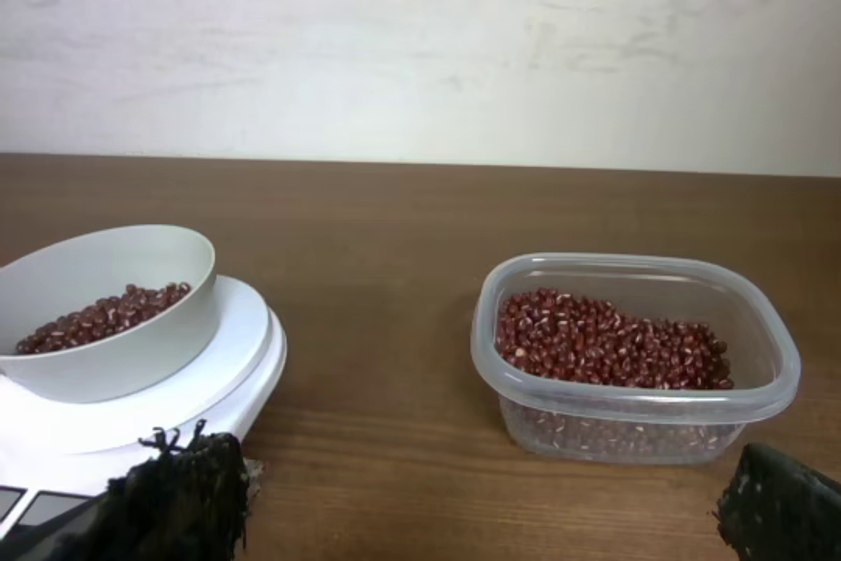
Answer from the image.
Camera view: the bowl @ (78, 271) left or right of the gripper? left
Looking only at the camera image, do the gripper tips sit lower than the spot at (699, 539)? no
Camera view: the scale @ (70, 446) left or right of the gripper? left
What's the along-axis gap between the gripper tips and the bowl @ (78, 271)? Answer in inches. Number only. 8.2
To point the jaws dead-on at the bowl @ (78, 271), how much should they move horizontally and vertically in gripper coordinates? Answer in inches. left: 10.1, down: 2.1
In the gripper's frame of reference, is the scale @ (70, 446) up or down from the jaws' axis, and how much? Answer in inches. down: 4.3
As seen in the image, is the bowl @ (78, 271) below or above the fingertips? above
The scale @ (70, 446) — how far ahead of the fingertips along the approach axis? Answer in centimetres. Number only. 12.0
